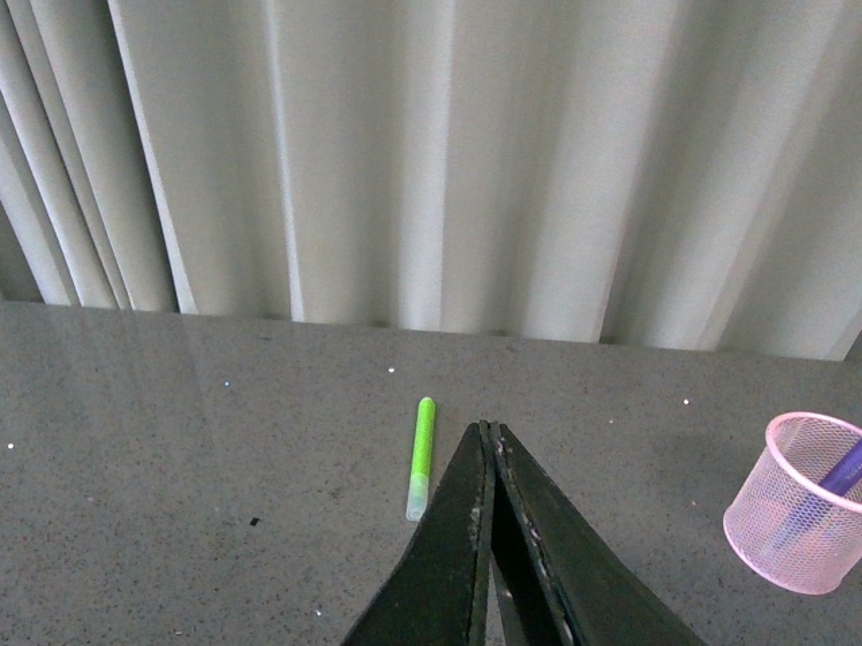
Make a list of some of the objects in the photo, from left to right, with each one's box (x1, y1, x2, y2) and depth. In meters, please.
1. white curtain: [0, 0, 862, 359], 0.560 m
2. green marker: [405, 397, 435, 521], 0.433 m
3. pink mesh cup: [723, 412, 862, 595], 0.357 m

